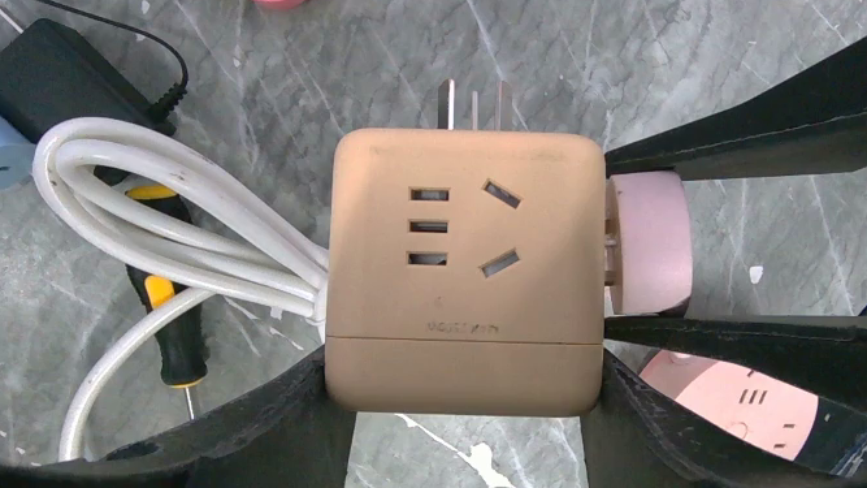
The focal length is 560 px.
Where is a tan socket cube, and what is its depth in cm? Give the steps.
Position in the image: (467, 244)
Opposite edges: (462, 412), (470, 130)
Size in the image = sqrt((470 - 462)^2 + (412 - 130)^2) = 282 px
Physical size ≈ 5.7 cm
Distance from the camera = focal length * physical size / size in the image = 560 * 5.7 / 282 = 11.3 cm
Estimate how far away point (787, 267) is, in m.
0.305
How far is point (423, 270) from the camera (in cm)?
11.1
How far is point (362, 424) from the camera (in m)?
0.275
